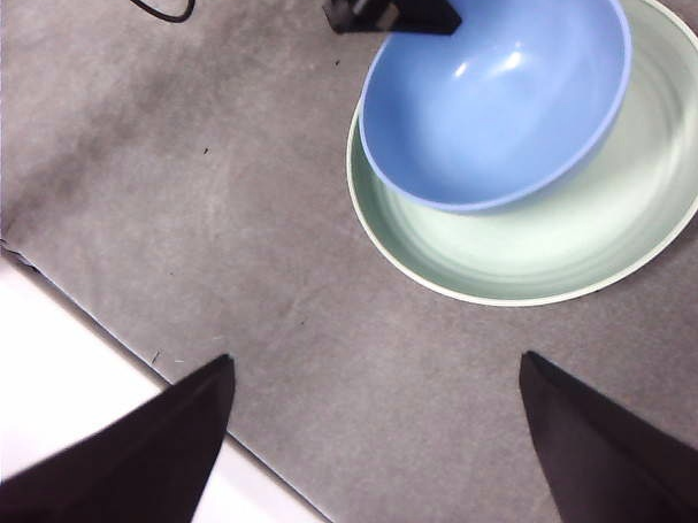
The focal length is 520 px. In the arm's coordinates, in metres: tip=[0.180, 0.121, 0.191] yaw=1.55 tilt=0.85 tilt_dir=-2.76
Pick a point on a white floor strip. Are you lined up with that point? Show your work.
White floor strip: at (69, 363)
Going straight down, the gripper lands at: (509, 420)
Offset right in the picture ≈ -0.314 m
Offset up in the picture ≈ 0.043 m
Picture right, in the arm's axes = (cos(yaw), sin(yaw)) = (cos(1.55), sin(1.55)) = (0.021, 1.000)
Picture up, in the arm's axes = (-sin(yaw), cos(yaw)) = (-1.000, 0.021)
Move = offset right · picture right + offset up · picture up = -0.314 · (0.021, 1.000) + 0.043 · (-1.000, 0.021) = (-0.050, -0.313) m
Target = tip + move = (0.180, 0.121) + (-0.050, -0.313) = (0.130, -0.192) m
Length of the move = √((-0.050)² + (-0.313)²) = 0.317 m
Lined up (within 0.02 m)? 0.317 ≥ 0.02, so no
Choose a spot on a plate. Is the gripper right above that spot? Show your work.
Plate: at (611, 224)
Going straight down, the gripper lands at: (509, 420)
Offset right in the picture ≈ 0.063 m
Offset up in the picture ≈ 0.098 m
Picture right, in the arm's axes = (cos(yaw), sin(yaw)) = (cos(1.55), sin(1.55)) = (0.021, 1.000)
Picture up, in the arm's axes = (-sin(yaw), cos(yaw)) = (-1.000, 0.021)
Move = offset right · picture right + offset up · picture up = 0.063 · (0.021, 1.000) + 0.098 · (-1.000, 0.021) = (-0.097, 0.065) m
Target = tip + move = (0.180, 0.121) + (-0.097, 0.065) = (0.083, 0.186) m
Length of the move = √((-0.097)² + 0.065²) = 0.117 m
Lined up (within 0.02 m)? 0.117 ≥ 0.02, so no
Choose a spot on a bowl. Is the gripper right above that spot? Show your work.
Bowl: at (493, 86)
Going straight down, the gripper lands at: (509, 420)
Offset right in the picture ≈ 0.012 m, ignoring height (the point only appears left of the landing spot because of the viewpoint)
Offset up in the picture ≈ 0.185 m
Picture right, in the arm's axes = (cos(yaw), sin(yaw)) = (cos(1.55), sin(1.55)) = (0.021, 1.000)
Picture up, in the arm's axes = (-sin(yaw), cos(yaw)) = (-1.000, 0.021)
Move = offset right · picture right + offset up · picture up = 0.012 · (0.021, 1.000) + 0.185 · (-1.000, 0.021) = (-0.185, 0.016) m
Target = tip + move = (0.180, 0.121) + (-0.185, 0.016) = (-0.005, 0.137) m
Length of the move = √((-0.185)² + 0.016²) = 0.186 m
Lined up (within 0.02 m)? 0.186 ≥ 0.02, so no
